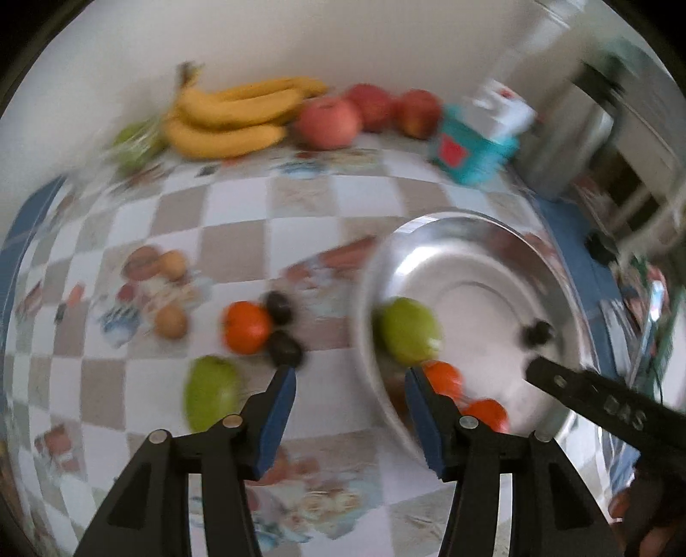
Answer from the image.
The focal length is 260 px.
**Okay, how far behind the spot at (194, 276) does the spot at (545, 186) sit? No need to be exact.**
12 cm.

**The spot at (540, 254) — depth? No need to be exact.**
22 cm.

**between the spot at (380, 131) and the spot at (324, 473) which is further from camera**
The spot at (380, 131).

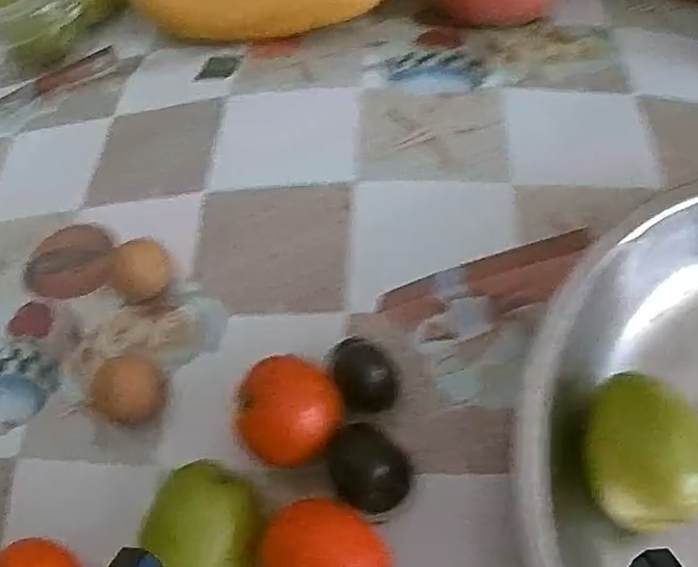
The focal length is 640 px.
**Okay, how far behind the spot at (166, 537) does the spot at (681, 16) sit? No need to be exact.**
15 cm.

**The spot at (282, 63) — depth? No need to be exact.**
32 cm.

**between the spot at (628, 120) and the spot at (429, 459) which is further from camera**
The spot at (628, 120).

